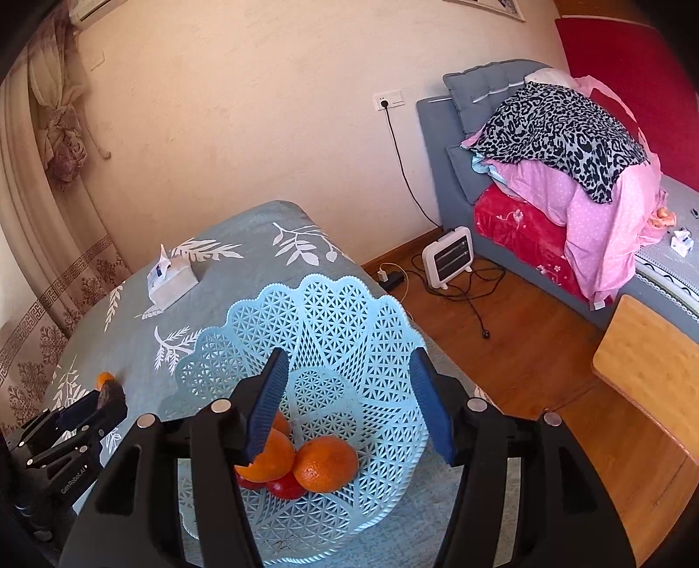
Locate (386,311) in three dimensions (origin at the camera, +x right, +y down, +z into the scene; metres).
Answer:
(0.027, 0.016, 0.177)

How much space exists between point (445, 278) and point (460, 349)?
42.4cm

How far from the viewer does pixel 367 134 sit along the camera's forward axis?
120.8 centimetres

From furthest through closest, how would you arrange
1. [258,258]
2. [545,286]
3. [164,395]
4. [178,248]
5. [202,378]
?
[545,286] → [178,248] → [258,258] → [164,395] → [202,378]

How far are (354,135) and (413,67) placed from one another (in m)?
0.57

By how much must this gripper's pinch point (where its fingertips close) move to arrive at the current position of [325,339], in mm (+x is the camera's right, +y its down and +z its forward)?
(-19, 9, 97)

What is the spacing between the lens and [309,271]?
341mm

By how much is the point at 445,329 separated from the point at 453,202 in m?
0.74

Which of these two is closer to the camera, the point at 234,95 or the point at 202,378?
the point at 202,378

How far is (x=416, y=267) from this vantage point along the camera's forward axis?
150.6cm

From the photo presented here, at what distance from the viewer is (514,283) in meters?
1.17

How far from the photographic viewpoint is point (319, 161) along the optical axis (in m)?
1.19

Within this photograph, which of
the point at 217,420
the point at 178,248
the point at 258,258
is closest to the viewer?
the point at 217,420

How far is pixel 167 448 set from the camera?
58 millimetres

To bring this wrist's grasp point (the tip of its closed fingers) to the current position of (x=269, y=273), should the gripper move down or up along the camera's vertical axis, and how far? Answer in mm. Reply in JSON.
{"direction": "up", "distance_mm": 56}

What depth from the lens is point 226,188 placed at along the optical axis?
3.553 ft

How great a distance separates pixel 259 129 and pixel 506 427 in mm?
1289

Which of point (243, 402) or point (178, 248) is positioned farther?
point (178, 248)

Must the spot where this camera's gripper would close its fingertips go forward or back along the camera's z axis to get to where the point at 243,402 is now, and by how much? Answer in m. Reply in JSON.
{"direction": "back", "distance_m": 0.051}

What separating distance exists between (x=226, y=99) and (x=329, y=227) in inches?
32.95

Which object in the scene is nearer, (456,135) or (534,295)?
(534,295)

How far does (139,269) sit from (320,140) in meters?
1.10

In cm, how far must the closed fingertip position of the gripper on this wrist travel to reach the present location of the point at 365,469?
7.5

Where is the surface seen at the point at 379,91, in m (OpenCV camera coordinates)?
(0.173, -1.006, 1.111)

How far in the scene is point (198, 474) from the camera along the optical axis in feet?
0.15

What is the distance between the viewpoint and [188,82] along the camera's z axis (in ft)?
2.53

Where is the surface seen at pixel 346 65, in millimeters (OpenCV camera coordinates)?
(0, -1084, 992)
